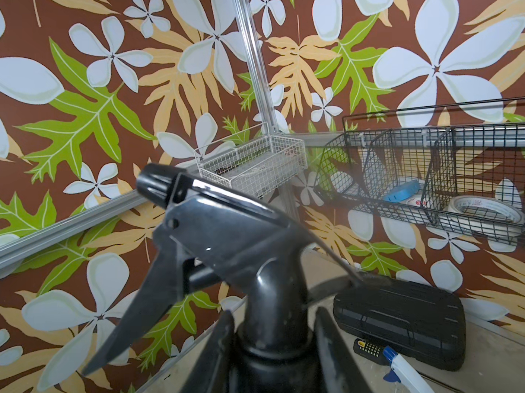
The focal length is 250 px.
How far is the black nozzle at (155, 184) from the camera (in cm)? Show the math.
Real span ≈ 1.7 cm
Endpoints: (148, 199), (166, 165)
Span in the image = sqrt((166 - 148)^2 + (199 - 165)^2) = 38 px
Depth = focal length * real span / span in the image = 250 * 1.7 / 38 = 11.2 cm
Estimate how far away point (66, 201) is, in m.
0.50
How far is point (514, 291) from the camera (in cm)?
48.9
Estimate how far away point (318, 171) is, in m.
0.75
